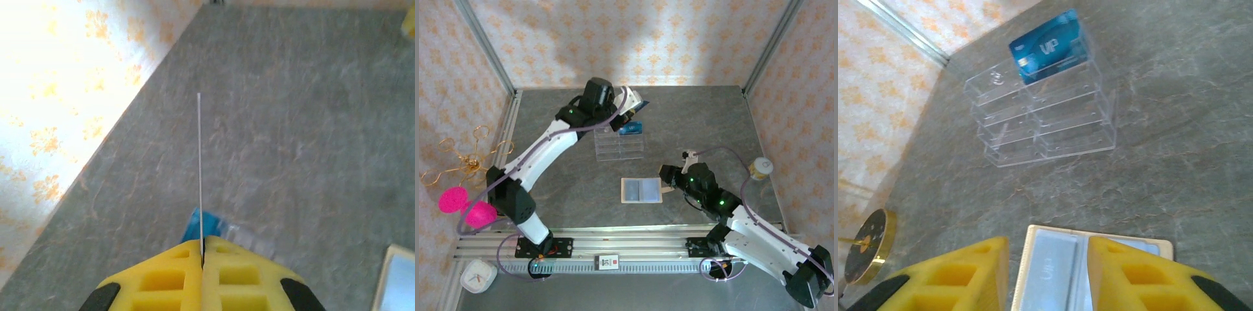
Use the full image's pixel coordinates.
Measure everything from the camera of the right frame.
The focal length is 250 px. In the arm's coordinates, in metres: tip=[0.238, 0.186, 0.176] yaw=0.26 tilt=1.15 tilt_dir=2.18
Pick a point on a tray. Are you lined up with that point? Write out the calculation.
Tray: pixel (1052, 129)
Going straight down, the gripper lands at: (1171, 286)
Gap right in the image ~ -0.095 m
Gap up in the image ~ 0.186 m
Image right, in the arm's axes = (cos(yaw), sin(yaw)) = (cos(0.26), sin(0.26)) = (0.966, 0.257)
Image up, in the arm's axes = (-sin(yaw), cos(yaw)) = (-0.257, 0.966)
Move = gap right * image right + gap up * image up = -0.095 * (0.966, 0.257) + 0.186 * (-0.257, 0.966) = (-0.140, 0.155) m
Goal = tip + move = (0.238, 0.186) + (-0.140, 0.155) = (0.098, 0.341) m
Length of the move = sqrt((-0.140)**2 + 0.155**2) = 0.209 m
Lined up (within 0.02 m)? 0.209 >= 0.02, so no
